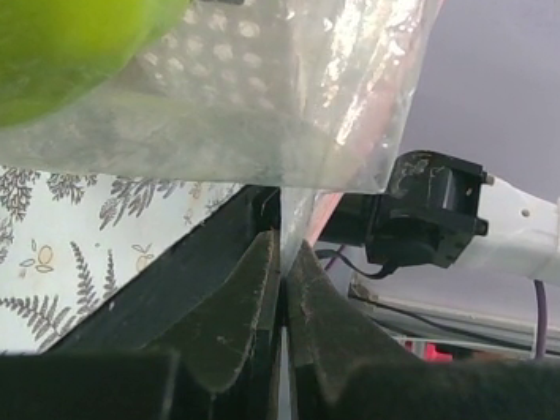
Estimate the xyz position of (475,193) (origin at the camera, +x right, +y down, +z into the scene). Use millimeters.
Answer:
(150, -13, 474)

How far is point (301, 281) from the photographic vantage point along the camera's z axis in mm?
110

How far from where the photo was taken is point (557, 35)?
680 millimetres

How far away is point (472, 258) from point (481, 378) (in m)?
0.463

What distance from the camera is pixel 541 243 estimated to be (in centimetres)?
46.2

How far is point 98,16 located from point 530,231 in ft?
1.421

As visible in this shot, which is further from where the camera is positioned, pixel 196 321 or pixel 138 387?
pixel 196 321

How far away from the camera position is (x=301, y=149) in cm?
14.0

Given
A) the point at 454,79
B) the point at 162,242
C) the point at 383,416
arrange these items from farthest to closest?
the point at 454,79 > the point at 162,242 > the point at 383,416

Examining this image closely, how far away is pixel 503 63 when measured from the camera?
2.329ft

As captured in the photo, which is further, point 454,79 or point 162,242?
point 454,79

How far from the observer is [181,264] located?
0.349m

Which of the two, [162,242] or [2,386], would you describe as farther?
[162,242]

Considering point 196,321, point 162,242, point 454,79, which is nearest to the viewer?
point 196,321

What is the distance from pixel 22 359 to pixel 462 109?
76.1 cm

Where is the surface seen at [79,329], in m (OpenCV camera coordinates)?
(-0.085, 0.050, 0.266)

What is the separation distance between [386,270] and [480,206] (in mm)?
94

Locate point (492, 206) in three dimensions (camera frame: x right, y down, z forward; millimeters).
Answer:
(161, -3, 468)

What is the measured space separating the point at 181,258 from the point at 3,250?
0.140m

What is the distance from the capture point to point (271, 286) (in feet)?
0.363

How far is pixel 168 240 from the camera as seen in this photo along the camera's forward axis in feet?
1.076

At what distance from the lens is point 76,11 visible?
88mm
